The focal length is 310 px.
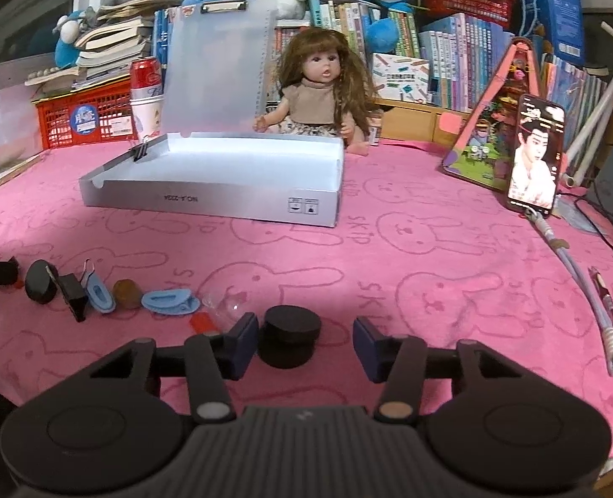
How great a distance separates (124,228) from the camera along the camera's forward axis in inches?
10.56

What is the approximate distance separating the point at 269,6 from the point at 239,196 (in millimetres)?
473

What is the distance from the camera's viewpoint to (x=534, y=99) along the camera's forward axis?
1.005 ft

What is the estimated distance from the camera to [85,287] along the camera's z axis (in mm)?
176

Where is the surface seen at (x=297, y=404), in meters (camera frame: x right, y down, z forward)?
(-0.005, 0.077, 0.141)

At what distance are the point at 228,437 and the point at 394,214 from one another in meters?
0.303

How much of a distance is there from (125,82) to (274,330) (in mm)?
659

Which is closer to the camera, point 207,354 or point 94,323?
point 207,354

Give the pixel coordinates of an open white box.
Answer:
(225,175)

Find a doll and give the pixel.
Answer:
(322, 91)

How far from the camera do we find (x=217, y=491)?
36 millimetres

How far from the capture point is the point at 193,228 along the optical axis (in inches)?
10.74

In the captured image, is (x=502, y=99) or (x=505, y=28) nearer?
(x=502, y=99)

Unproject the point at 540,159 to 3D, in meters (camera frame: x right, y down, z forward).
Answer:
(0.317, -0.120, 0.325)

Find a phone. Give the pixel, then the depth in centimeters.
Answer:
[535, 159], 32.8 centimeters

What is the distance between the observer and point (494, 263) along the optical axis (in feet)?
0.819

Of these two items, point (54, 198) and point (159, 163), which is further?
point (159, 163)

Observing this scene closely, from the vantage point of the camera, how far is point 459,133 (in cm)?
41.8

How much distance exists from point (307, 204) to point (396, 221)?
0.317ft

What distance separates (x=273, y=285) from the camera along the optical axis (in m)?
0.218
